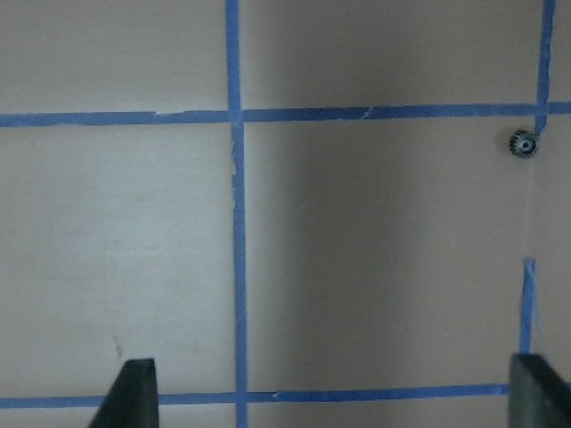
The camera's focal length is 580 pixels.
Using the gripper's own axes, the move from the fingertips to the gear near <523, 144> is 174 mm right, 36 mm up and 304 mm forward.
